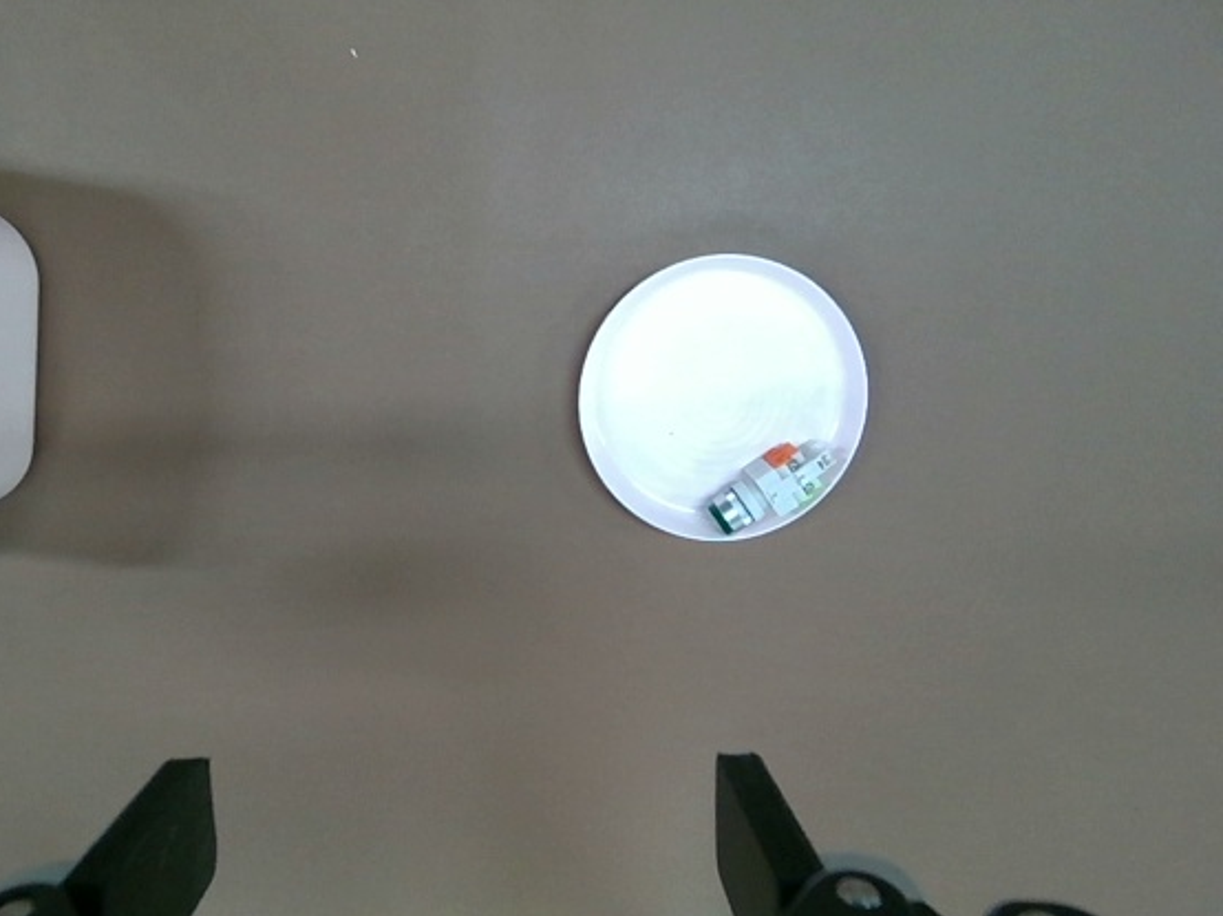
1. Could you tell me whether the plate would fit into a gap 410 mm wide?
Yes.
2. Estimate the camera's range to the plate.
I'd say 564 mm.
